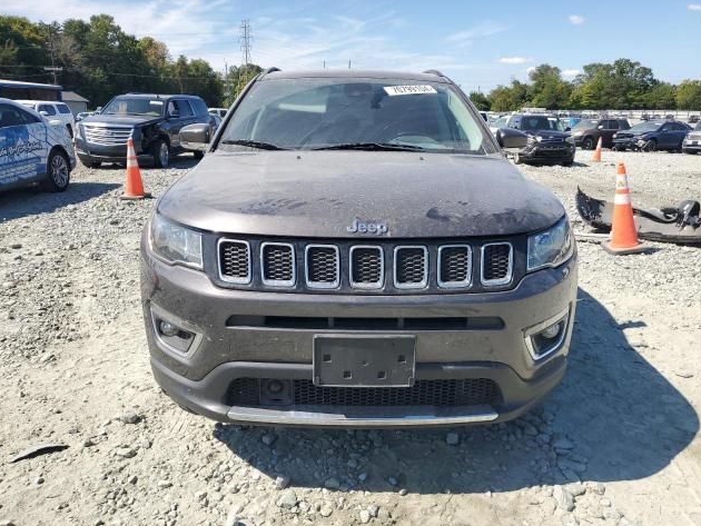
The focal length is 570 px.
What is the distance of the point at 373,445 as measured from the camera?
8.92ft

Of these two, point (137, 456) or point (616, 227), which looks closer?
point (137, 456)

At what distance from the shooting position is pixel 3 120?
877cm

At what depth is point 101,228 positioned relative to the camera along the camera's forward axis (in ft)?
23.7

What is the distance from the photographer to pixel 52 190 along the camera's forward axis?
1010 cm

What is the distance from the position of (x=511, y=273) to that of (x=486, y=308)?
0.18 meters

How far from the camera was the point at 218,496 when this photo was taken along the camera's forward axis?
7.79ft

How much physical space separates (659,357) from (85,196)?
30.4ft

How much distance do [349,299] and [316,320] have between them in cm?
15

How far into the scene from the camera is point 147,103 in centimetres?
1469

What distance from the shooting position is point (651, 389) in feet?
10.8

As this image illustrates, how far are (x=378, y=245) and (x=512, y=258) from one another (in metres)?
0.52

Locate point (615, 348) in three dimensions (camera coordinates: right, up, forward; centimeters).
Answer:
(178, -57, 382)

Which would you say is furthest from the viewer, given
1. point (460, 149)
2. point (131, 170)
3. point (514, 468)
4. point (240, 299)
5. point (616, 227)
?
point (131, 170)

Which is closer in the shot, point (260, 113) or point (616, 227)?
point (260, 113)

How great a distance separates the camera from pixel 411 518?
2264 mm

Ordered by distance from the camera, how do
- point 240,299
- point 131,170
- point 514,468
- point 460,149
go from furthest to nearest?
point 131,170 > point 460,149 > point 514,468 > point 240,299

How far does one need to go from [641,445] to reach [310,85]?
284 cm

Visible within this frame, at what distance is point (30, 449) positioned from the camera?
8.67 ft

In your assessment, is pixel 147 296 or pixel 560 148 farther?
pixel 560 148

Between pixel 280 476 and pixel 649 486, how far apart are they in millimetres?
1585

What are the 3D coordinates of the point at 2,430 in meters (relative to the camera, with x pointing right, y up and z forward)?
(-1.72, -0.83, 2.81)

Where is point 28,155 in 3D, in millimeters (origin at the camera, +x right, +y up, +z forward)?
(-5239, 1755, 9228)
